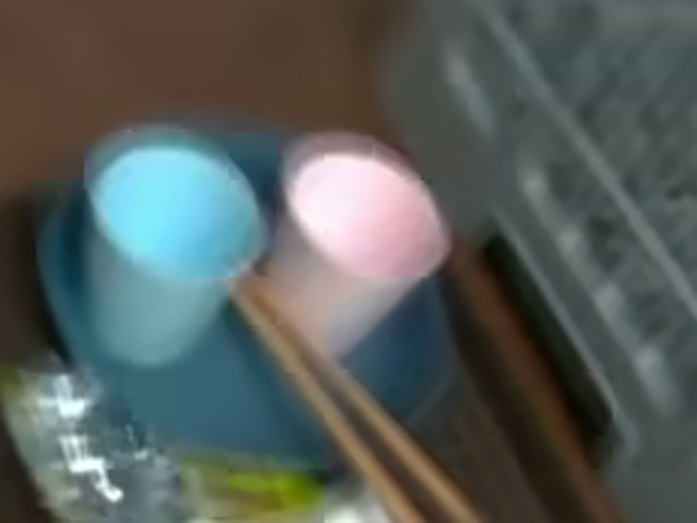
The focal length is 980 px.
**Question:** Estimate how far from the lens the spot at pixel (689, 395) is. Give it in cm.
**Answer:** It's about 50.8 cm away.

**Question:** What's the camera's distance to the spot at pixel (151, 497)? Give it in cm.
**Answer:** Depth: 40.2 cm.

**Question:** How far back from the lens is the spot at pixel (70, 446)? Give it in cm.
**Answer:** Looks like 40.6 cm.

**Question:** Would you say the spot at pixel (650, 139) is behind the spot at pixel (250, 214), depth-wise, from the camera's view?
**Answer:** yes

